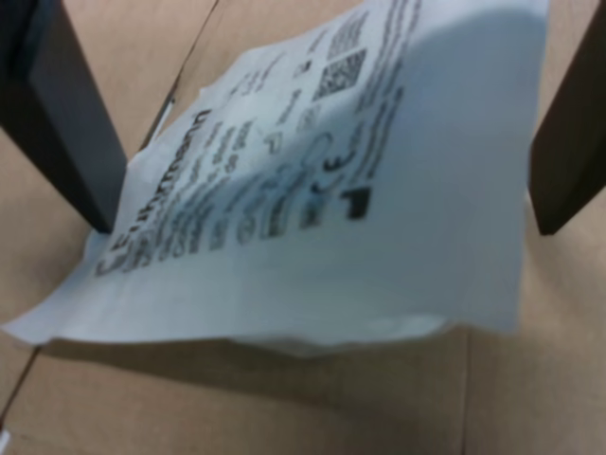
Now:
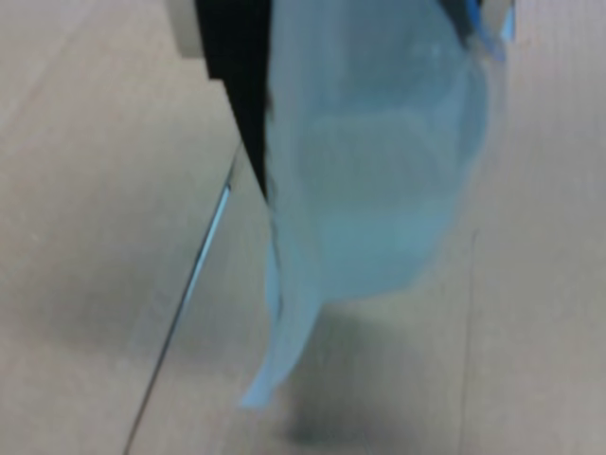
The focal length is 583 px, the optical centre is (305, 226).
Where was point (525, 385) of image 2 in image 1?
[545, 333]
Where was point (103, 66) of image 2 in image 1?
out of view
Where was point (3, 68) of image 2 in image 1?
out of view
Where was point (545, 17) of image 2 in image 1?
out of view
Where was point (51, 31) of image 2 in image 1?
out of view
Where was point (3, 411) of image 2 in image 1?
out of view
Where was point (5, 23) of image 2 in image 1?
out of view
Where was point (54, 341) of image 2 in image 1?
out of view
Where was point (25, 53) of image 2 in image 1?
out of view
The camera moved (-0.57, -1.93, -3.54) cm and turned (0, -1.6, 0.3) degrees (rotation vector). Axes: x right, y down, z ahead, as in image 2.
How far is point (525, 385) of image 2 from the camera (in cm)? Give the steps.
Same point in image 1: (545, 333)
Lens distortion: small
Without the rotation = (545, 333) rotated by (0, 1.6, -0.3) degrees = (565, 333)
Parallax in y = 333 - 385 = -52 px
Pixels from centre = 333 - 226 = 107 px
Depth = (focal length * move down - pixels from centre * move ahead) / parallax = (583 * (-1.93) - 107 * (-3.54)) / (-52) = (-1125.19 - (-378.78)) / (-52) = -746.41 / (-52) = 14.4 cm
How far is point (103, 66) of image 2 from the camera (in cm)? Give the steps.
Same point in image 1: out of view, so can't triangulate
Estimated depth ~ 21.4 cm
